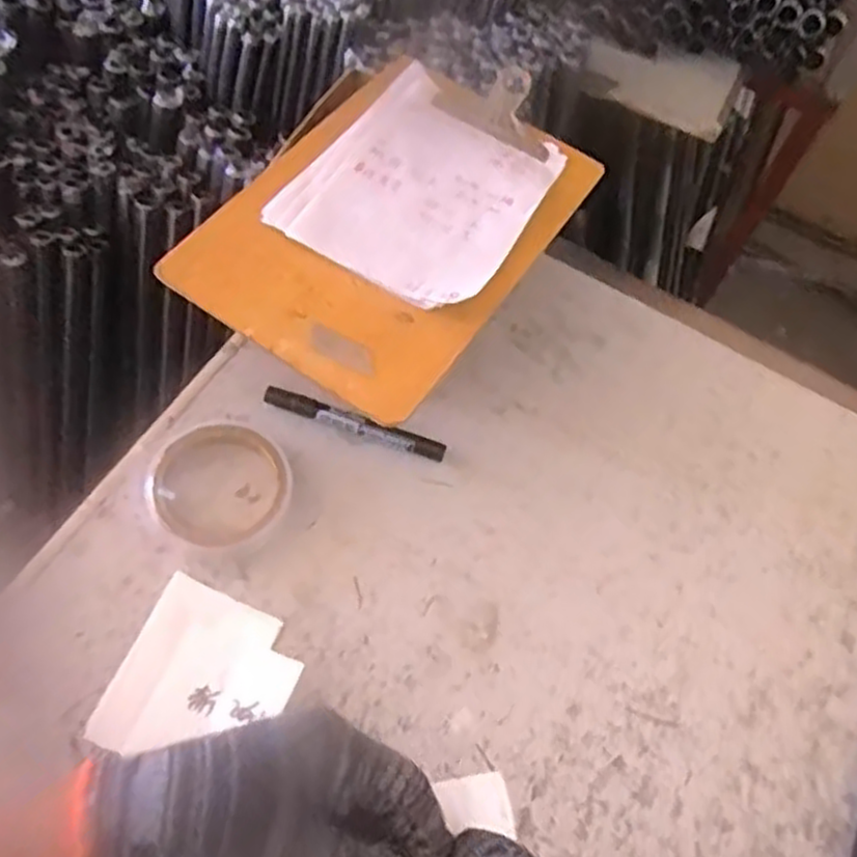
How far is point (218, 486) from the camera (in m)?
0.538
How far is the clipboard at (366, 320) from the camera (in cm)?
54.9
